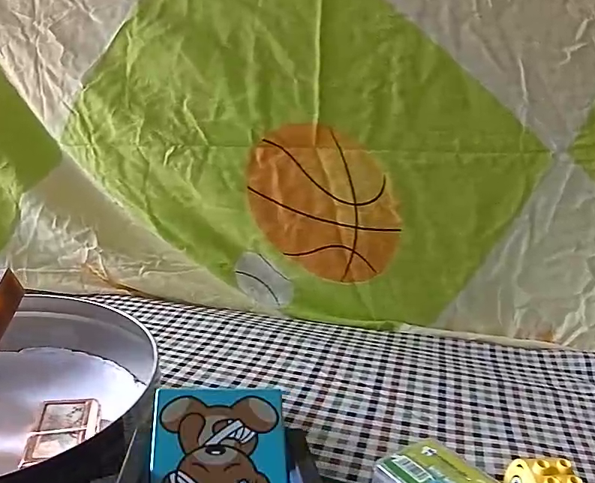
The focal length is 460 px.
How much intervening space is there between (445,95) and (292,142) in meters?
0.158

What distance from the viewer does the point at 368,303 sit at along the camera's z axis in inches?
19.09

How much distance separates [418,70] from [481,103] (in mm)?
67

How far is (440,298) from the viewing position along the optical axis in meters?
0.467

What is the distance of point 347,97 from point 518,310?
11.02 inches

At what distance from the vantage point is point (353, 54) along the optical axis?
1.378 feet

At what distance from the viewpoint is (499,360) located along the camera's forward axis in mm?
429

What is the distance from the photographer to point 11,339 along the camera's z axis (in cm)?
33.8

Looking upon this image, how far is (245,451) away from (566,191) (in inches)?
17.34

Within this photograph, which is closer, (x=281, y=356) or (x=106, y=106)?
(x=281, y=356)

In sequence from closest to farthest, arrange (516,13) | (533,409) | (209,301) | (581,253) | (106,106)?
(533,409)
(516,13)
(581,253)
(106,106)
(209,301)

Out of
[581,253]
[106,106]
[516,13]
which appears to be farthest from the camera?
[106,106]

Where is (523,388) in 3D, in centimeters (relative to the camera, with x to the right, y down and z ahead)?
(21.1, 12.1, 36.9)

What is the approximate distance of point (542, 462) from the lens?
20.6cm

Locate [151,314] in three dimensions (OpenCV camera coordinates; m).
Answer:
(-0.162, 0.080, 0.491)

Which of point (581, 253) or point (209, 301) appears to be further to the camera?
point (209, 301)

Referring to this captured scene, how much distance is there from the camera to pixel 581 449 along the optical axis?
278 millimetres

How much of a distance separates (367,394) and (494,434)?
0.360ft

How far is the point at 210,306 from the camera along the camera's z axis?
0.527 metres

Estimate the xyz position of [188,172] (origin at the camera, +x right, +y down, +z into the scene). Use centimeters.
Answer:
(-11.1, -7.4, 47.2)

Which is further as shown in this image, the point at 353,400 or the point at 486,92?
the point at 486,92

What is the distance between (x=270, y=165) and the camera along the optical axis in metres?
0.456

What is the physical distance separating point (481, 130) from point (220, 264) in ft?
1.027
